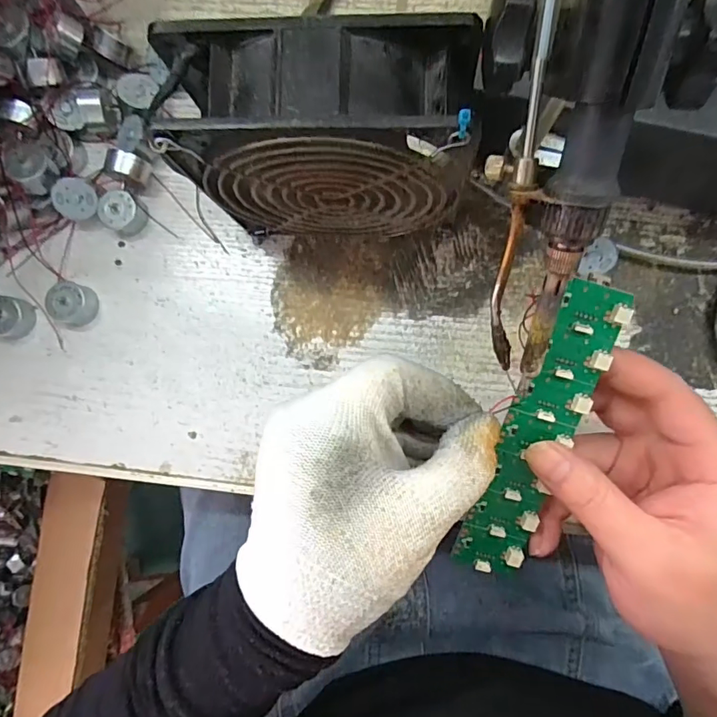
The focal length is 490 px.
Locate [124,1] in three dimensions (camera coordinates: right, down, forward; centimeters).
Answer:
(-13.9, -21.3, 30.1)

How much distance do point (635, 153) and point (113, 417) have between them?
34.2 cm

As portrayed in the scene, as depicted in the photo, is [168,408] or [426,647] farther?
[426,647]

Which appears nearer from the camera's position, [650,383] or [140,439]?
[650,383]

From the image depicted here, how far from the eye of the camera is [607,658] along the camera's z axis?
355 mm

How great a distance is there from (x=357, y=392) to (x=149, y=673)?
157mm

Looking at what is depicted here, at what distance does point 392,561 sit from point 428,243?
0.181 m

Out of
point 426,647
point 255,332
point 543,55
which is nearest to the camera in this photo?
point 543,55

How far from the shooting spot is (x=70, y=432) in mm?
295

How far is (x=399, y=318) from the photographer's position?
0.284 metres

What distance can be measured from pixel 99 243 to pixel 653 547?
1.077 feet

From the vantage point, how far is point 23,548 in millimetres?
509

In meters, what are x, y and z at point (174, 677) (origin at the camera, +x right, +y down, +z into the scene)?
(-0.077, 0.133, 0.203)

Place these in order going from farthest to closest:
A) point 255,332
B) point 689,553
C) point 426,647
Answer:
point 426,647 → point 255,332 → point 689,553

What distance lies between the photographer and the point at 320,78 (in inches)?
6.74

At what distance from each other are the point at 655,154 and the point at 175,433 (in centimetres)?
32.2

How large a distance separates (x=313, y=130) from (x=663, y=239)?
21.5 cm

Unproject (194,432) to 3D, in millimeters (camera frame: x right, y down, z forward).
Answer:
(-96, 44, 290)

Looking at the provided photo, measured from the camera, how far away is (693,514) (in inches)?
7.34

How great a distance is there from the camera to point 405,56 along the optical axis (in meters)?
0.179

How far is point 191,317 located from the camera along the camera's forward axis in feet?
0.968

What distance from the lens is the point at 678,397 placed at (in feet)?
0.627

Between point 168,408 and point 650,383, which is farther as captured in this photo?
point 168,408
